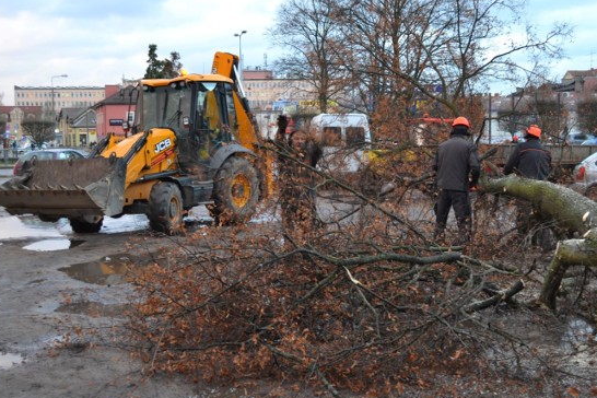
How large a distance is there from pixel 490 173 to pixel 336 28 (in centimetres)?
1111

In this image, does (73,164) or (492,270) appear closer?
(492,270)

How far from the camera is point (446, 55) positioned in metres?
14.3

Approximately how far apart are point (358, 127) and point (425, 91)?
1.02 metres

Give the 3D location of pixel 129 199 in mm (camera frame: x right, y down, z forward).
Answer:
(-2703, 8, 11143)

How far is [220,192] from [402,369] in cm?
809

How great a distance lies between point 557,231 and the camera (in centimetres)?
631

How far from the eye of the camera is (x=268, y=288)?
16.2 ft

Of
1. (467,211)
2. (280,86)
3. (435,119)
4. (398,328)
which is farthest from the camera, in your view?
(280,86)

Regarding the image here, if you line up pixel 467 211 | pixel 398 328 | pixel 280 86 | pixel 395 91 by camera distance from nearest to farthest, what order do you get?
pixel 398 328
pixel 467 211
pixel 395 91
pixel 280 86

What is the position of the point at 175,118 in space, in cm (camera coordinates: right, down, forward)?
(-216, -141, 1219)

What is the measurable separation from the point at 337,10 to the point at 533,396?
1300 centimetres

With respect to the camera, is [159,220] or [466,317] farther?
[159,220]

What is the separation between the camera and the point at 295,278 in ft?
16.8

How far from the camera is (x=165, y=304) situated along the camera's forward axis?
5.11 metres

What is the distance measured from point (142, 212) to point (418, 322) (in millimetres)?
7474

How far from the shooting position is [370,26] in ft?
47.8

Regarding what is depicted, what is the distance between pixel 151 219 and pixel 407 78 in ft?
15.6

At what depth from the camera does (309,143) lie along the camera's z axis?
8797mm

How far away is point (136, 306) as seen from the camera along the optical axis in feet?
17.6

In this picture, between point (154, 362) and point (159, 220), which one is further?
point (159, 220)

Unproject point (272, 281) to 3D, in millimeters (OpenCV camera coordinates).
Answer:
(-187, 602, 5060)

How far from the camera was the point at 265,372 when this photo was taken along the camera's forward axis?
15.5 ft
